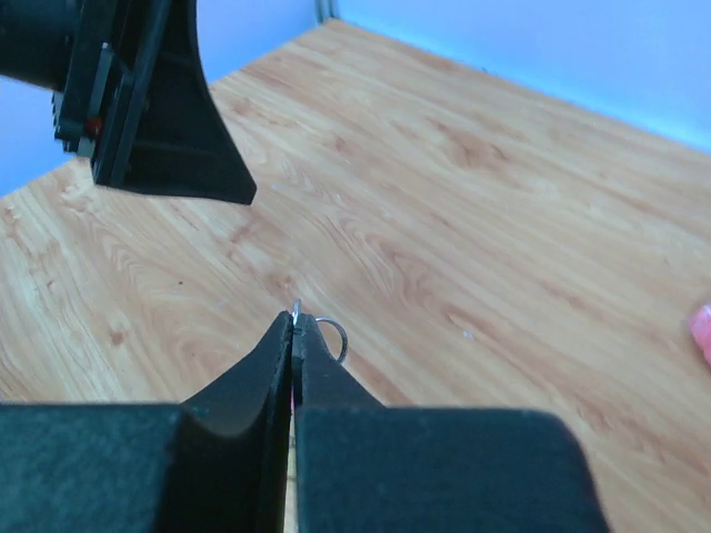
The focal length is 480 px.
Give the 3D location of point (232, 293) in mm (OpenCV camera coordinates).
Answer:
(-124, 27, 474)

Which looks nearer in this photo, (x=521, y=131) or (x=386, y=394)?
(x=386, y=394)

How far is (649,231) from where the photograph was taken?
0.48 metres

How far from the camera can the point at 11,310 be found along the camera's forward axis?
48.7 centimetres

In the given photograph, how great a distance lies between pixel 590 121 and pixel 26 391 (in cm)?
67.8

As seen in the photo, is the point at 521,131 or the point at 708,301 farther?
the point at 521,131

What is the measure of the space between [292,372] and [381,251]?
0.40m

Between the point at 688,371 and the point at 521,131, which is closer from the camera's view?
the point at 688,371

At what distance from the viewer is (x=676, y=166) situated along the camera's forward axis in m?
0.53

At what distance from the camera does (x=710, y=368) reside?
0.39 m

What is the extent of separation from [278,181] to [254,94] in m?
0.22

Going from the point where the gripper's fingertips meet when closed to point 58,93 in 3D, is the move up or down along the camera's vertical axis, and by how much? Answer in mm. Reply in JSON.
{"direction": "up", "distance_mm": 98}

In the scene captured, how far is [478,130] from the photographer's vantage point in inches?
23.81

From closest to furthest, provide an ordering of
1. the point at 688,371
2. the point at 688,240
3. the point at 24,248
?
the point at 688,371, the point at 688,240, the point at 24,248

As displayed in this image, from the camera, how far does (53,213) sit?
0.58m

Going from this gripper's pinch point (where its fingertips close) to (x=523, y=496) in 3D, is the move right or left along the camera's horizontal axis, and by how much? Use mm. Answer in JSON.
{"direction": "right", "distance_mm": 29}

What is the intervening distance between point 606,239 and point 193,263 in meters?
0.42

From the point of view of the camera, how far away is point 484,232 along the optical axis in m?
0.50

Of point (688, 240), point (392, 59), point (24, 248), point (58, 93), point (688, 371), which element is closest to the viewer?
point (58, 93)

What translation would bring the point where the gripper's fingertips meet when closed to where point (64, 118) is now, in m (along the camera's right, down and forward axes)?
(-0.106, -0.082, 0.046)

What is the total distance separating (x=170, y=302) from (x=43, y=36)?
325mm

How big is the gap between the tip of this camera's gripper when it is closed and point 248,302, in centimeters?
33.0

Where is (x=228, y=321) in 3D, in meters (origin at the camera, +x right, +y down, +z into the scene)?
(-0.123, 0.053, 0.454)

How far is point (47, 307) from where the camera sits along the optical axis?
1.592ft

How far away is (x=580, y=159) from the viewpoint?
552 mm

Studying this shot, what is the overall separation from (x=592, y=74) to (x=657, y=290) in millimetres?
305

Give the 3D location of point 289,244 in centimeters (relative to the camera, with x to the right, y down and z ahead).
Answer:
(-7.2, -2.3, 50.9)
